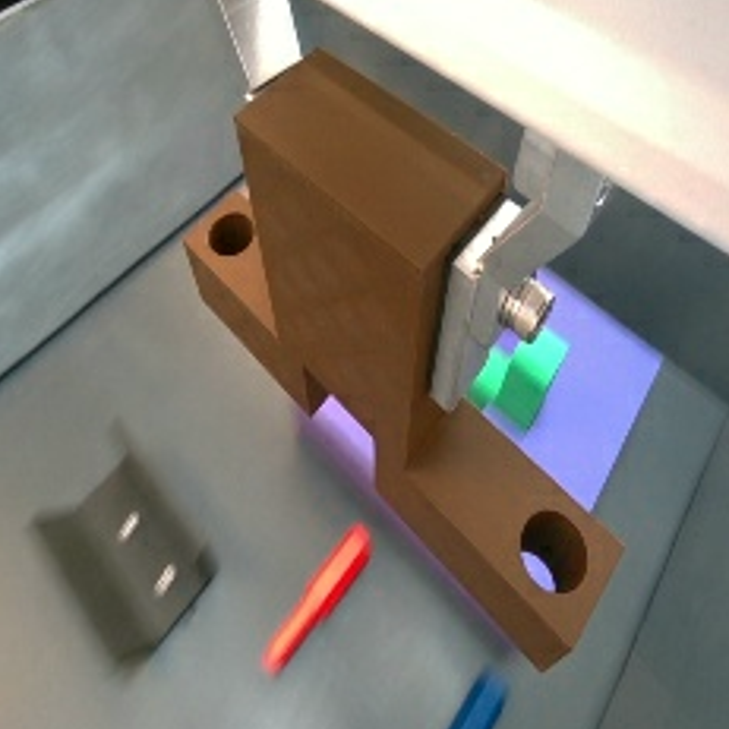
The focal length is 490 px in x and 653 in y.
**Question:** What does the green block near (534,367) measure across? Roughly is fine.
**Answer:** 0.03 metres

